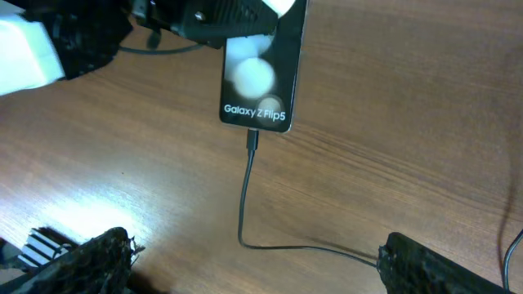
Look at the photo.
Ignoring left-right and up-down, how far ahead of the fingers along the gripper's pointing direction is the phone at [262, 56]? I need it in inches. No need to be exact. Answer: 6 in
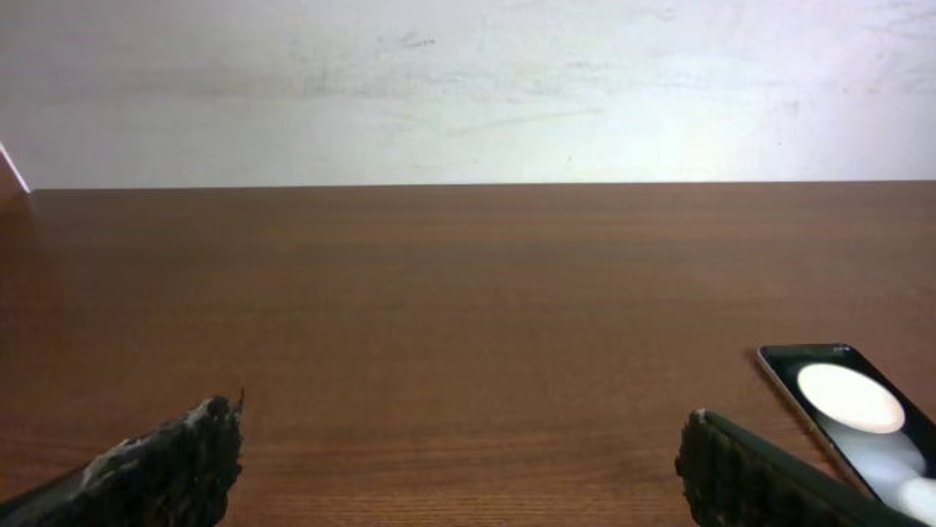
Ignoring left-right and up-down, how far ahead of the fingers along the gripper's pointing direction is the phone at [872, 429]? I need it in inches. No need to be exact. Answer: 6 in
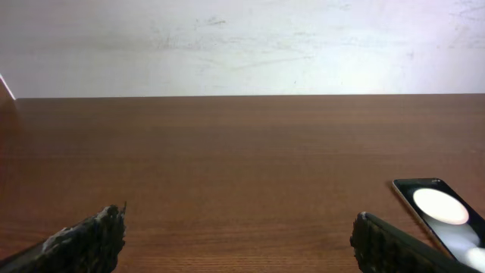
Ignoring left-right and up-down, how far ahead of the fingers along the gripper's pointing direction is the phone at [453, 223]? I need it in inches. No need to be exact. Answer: 6 in
